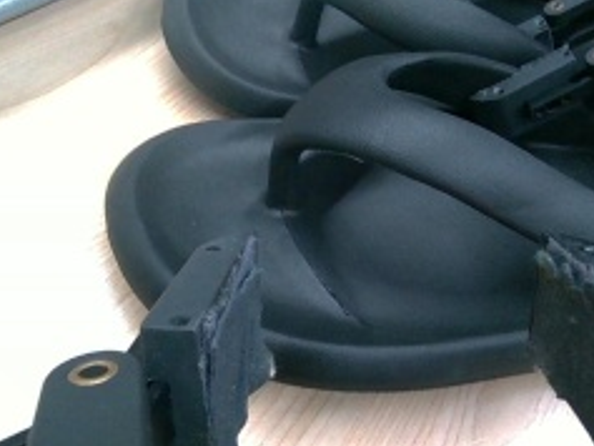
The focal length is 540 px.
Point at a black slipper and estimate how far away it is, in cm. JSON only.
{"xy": [399, 264], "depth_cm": 18.3}
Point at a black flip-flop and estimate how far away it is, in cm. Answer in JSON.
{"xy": [259, 33], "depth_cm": 23.2}
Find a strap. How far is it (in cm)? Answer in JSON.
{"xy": [422, 18], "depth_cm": 20.2}
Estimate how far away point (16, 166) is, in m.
0.188
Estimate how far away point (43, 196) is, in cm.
18.6
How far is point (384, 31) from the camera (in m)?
0.208
